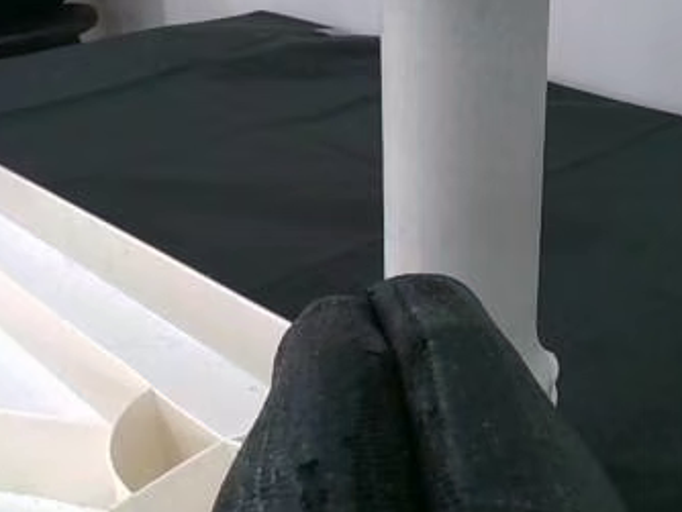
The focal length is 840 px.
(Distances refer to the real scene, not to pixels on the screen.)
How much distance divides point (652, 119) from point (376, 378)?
0.563m

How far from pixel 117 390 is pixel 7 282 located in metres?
0.087

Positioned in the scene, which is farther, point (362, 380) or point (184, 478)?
point (184, 478)

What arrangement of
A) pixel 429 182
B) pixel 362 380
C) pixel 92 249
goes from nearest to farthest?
pixel 362 380 → pixel 429 182 → pixel 92 249

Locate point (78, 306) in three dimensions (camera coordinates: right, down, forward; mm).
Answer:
(-113, 22, 354)

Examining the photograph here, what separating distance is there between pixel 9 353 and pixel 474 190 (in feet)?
0.690

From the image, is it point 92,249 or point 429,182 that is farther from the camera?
point 92,249

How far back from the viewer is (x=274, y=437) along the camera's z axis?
6.9 cm

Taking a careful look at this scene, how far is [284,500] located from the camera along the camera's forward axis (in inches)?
2.49

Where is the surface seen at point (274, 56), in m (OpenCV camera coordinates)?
(-0.066, -0.198, 0.811)

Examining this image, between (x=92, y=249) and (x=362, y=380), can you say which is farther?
(x=92, y=249)

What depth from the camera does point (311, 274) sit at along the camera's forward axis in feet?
1.274

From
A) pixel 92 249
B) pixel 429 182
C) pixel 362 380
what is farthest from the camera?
pixel 92 249

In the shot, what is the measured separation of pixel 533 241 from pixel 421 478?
151 mm

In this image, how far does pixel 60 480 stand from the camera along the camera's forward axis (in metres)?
0.250

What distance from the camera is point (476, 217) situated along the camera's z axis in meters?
0.197

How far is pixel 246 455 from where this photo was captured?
0.070 metres

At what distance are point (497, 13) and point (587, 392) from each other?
0.575 feet

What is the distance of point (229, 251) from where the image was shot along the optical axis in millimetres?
411

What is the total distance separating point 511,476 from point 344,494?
0.013m

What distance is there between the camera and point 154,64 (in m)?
0.820

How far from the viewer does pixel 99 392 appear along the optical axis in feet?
0.927

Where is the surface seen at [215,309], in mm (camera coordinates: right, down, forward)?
(-47, 20, 308)
